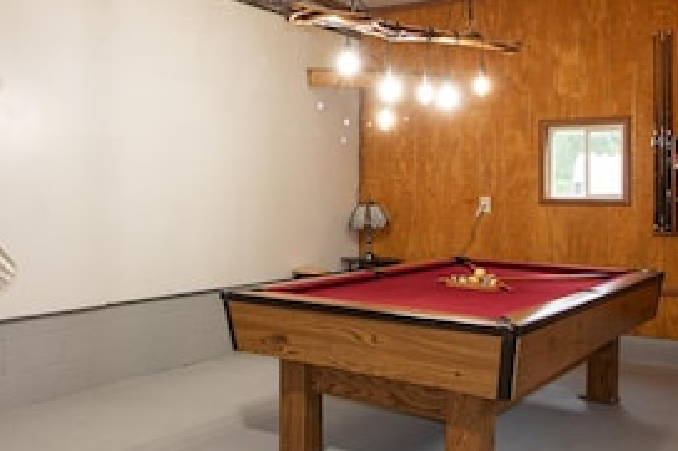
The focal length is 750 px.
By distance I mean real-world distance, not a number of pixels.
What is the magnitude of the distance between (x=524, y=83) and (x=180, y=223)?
129 inches

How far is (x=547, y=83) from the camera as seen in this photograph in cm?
659

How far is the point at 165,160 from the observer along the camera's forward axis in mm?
5522

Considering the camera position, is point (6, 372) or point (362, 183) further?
point (362, 183)

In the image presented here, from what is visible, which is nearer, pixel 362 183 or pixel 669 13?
pixel 669 13

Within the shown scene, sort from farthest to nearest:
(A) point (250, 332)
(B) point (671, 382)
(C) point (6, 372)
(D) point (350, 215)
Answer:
(D) point (350, 215), (B) point (671, 382), (C) point (6, 372), (A) point (250, 332)

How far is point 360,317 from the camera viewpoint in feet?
10.9

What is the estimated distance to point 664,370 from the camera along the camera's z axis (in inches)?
234

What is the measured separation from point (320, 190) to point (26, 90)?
10.6 feet

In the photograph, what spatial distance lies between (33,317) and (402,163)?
13.1 feet

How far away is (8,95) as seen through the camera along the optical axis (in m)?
4.40

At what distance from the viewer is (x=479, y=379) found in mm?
3059

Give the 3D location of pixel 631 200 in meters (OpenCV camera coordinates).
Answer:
(2.37, -0.22, 6.29)

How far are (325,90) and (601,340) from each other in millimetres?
3999

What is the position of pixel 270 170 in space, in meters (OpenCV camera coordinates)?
(-0.61, -0.49, 6.54)

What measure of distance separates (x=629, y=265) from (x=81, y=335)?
170 inches

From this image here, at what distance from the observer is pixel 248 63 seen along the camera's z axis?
6.24 meters

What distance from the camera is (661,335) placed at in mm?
6221

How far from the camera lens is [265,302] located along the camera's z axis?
3613 mm

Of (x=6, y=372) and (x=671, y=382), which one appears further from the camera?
(x=671, y=382)

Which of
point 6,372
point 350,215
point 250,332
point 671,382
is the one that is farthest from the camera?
point 350,215

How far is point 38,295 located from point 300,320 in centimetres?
206

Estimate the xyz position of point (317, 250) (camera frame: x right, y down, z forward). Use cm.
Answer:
(-22, 22, 715)
